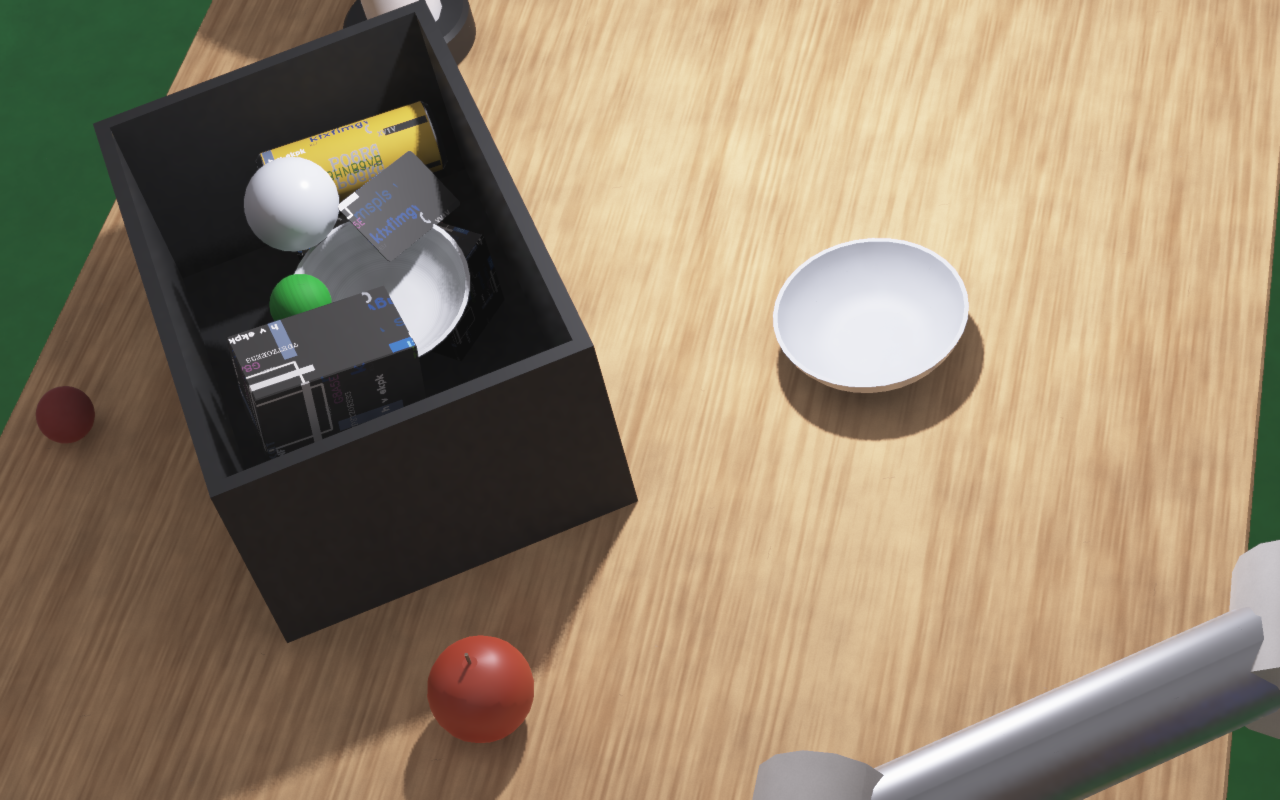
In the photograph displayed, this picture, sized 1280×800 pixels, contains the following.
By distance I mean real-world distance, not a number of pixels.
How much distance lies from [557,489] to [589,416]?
6.9cm

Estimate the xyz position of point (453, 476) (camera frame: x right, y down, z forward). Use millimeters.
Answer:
(-122, 50, 1515)

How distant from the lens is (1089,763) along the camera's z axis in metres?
1.086

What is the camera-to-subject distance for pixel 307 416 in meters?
1.504

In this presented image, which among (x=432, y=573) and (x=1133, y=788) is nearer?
(x=1133, y=788)

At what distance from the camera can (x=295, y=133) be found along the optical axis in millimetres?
1746

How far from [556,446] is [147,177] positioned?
419mm

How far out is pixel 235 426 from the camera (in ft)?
5.591

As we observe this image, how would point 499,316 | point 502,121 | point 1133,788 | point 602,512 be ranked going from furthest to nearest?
point 502,121
point 499,316
point 602,512
point 1133,788

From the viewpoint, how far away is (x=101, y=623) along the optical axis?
5.298 feet

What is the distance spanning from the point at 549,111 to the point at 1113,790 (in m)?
0.749

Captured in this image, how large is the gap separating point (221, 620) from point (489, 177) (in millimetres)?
361

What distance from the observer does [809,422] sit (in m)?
1.620

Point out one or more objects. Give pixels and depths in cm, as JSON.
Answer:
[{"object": "bowl", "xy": [871, 314], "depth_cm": 166.7}, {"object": "box", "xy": [326, 370], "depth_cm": 149.1}]

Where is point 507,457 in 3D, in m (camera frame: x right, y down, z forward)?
(-0.087, 0.038, 1.520)

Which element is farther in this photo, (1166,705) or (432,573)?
(432,573)

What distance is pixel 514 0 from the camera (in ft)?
6.413

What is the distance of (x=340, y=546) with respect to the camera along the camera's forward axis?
1525 mm
